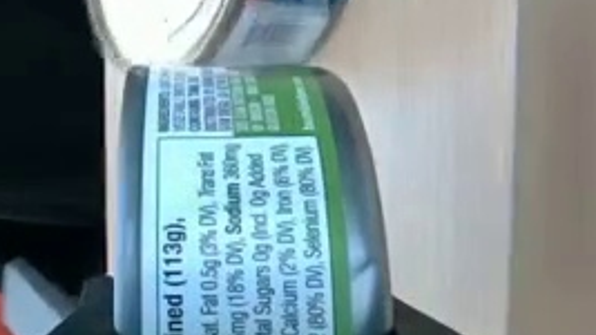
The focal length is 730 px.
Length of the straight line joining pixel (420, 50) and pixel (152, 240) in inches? 5.0in
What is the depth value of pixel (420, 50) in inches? Maybe 7.6in.
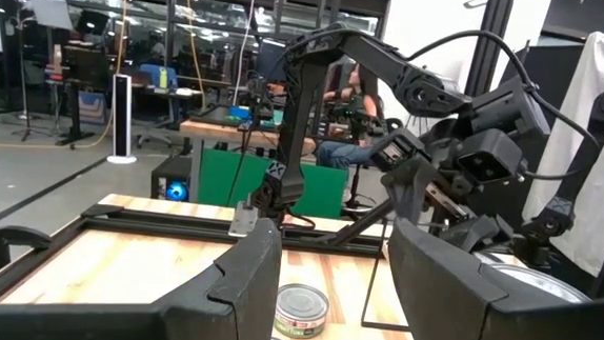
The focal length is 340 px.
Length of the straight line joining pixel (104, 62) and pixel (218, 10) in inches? 61.8in
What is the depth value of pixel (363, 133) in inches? Maybe 88.5in.
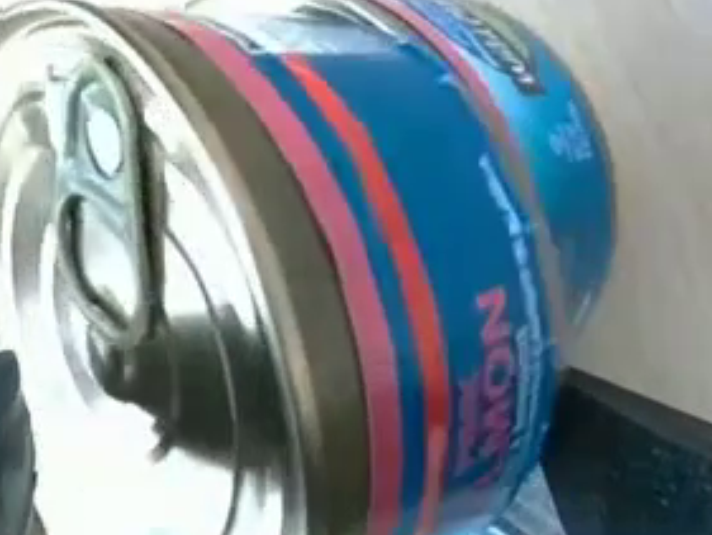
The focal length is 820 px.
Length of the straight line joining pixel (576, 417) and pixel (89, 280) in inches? 2.3in
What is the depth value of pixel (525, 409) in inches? Maybe 3.9in.
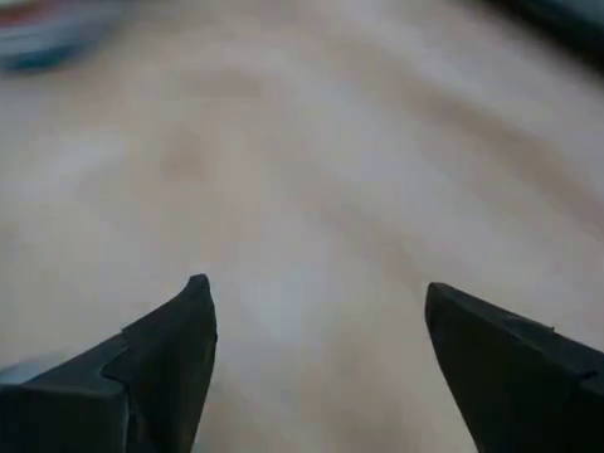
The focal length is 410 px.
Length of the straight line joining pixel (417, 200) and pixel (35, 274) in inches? 7.0in
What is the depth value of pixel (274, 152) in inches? Maybe 8.2in.
